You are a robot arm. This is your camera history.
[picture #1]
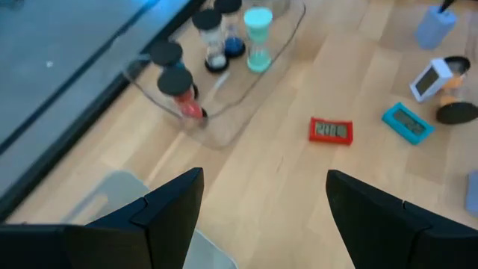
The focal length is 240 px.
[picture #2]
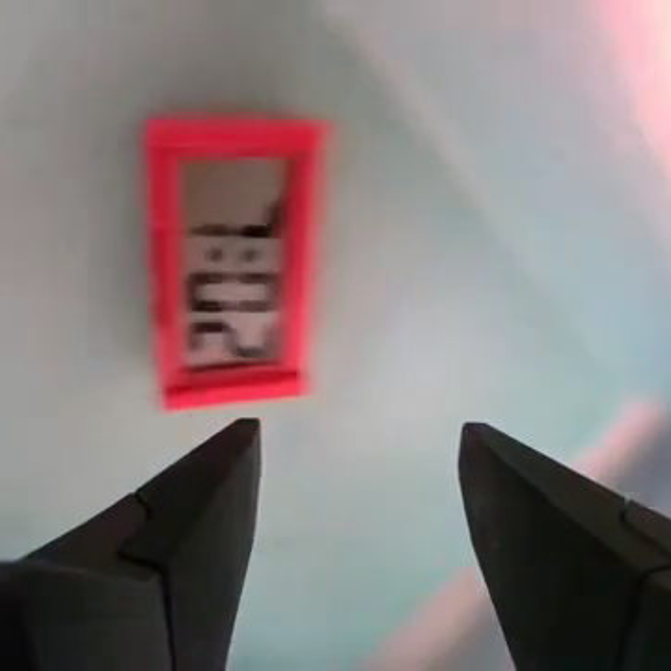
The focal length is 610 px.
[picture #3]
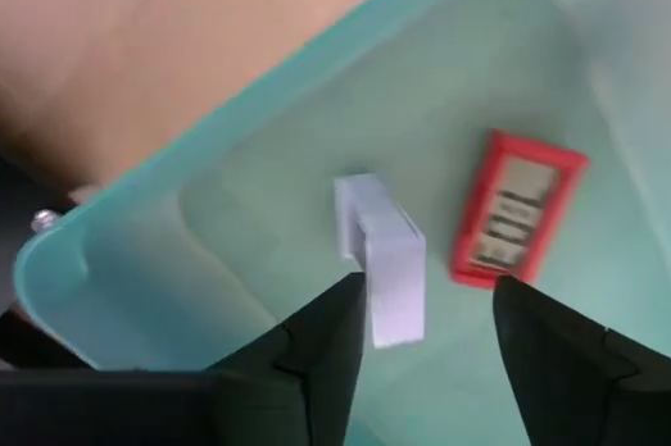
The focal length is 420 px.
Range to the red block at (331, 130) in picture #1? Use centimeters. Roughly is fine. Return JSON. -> {"estimate_cm": 37}
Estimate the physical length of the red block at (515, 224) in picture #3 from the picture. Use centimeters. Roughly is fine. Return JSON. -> {"estimate_cm": 6}
